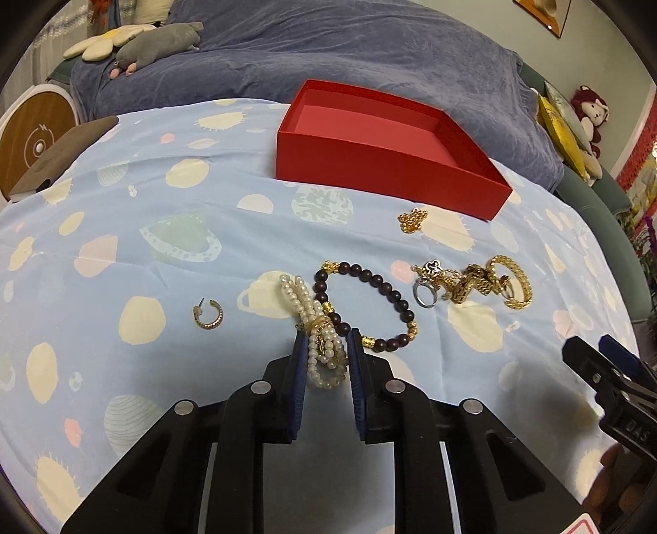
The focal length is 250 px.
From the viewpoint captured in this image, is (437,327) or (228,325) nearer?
(228,325)

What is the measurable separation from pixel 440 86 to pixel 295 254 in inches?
42.85

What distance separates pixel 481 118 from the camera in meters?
0.684

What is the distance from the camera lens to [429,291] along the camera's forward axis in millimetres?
177

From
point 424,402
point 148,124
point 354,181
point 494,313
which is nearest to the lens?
point 424,402

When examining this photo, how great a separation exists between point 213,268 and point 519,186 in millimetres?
508

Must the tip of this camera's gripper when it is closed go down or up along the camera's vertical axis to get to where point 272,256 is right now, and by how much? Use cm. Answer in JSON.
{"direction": "up", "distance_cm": 4.8}

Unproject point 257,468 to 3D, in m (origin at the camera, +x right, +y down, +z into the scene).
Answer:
(-0.018, 0.048, 0.048)

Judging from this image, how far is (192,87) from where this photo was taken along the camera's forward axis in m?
0.567

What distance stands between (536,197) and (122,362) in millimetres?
620

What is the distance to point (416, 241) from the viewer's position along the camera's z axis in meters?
0.203

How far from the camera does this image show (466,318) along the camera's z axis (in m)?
0.167

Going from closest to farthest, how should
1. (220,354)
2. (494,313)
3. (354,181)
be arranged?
(220,354), (494,313), (354,181)

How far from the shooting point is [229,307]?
0.141 meters

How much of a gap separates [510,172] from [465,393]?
1.555 ft

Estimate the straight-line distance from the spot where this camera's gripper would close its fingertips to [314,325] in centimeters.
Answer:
1.4

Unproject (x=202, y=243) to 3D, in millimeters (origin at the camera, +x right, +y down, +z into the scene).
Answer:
(-89, -23, 161)

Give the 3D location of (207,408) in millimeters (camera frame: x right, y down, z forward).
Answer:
(-42, 45, 71)

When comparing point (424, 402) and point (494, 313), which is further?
point (494, 313)

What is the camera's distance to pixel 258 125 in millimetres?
276

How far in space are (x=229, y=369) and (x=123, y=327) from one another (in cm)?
7.5

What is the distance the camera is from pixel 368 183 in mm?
218

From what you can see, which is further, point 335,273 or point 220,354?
point 335,273

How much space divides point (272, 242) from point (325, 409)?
0.114m

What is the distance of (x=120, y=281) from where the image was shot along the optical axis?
0.428ft

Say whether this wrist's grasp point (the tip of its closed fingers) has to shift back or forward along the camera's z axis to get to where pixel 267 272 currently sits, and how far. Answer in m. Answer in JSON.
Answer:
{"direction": "forward", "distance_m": 0.029}

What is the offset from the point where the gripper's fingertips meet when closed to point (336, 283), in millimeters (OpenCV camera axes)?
(4, -30, 34)
